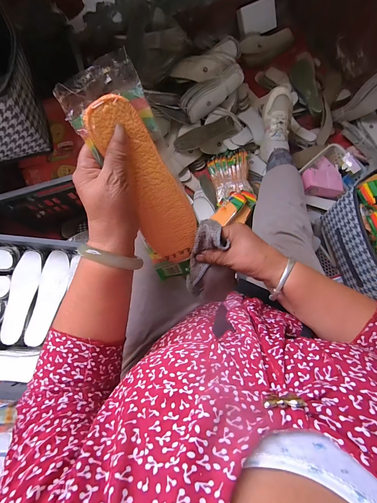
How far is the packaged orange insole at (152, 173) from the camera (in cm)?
30.9
